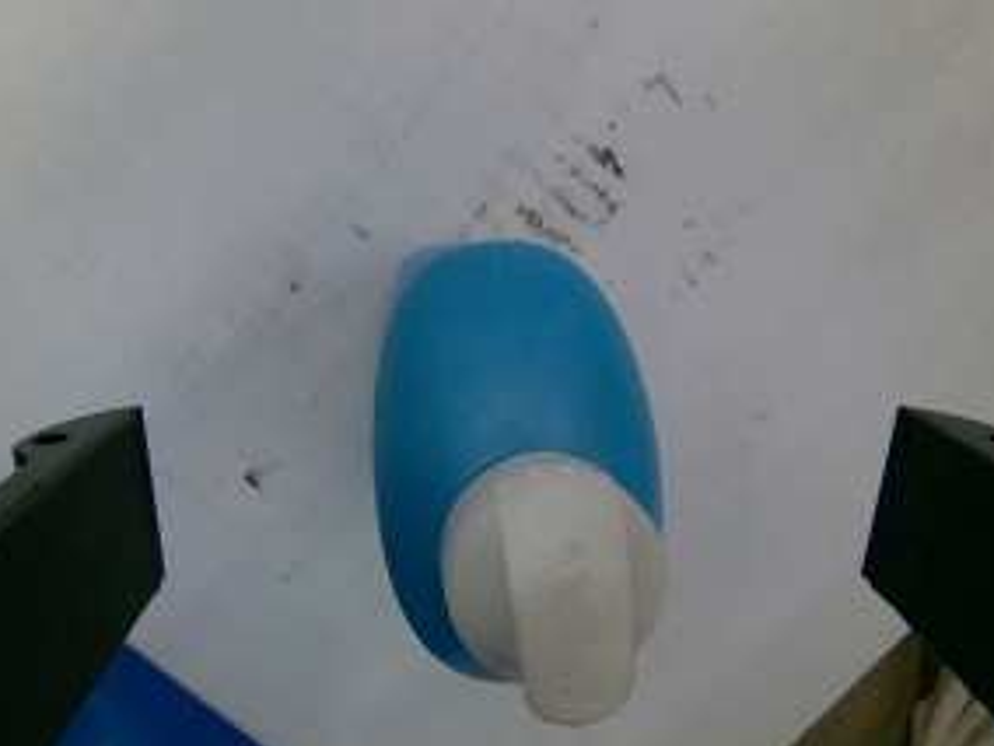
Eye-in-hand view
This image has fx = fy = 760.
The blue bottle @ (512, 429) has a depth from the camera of 12 cm.
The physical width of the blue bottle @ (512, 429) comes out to 5 cm.
